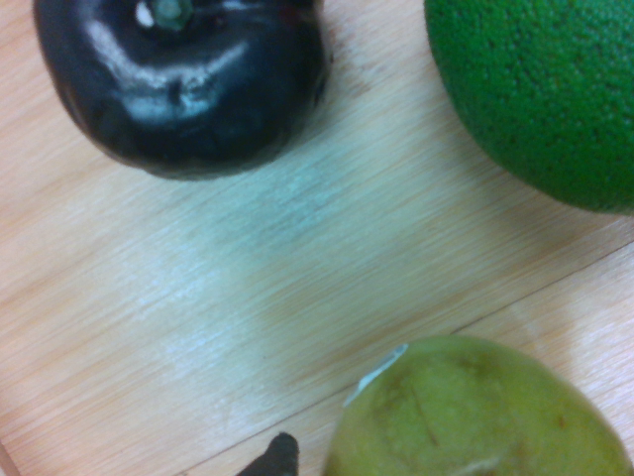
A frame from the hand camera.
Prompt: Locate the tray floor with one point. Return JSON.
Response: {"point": [248, 288]}

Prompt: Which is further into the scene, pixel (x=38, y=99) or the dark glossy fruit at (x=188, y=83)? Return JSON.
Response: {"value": "pixel (x=38, y=99)"}

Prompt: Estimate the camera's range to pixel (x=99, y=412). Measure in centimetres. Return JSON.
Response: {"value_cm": 16.0}

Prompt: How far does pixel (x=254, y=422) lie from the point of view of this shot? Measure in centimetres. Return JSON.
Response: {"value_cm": 15.8}

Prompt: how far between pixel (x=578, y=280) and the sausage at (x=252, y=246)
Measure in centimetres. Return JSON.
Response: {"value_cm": null}

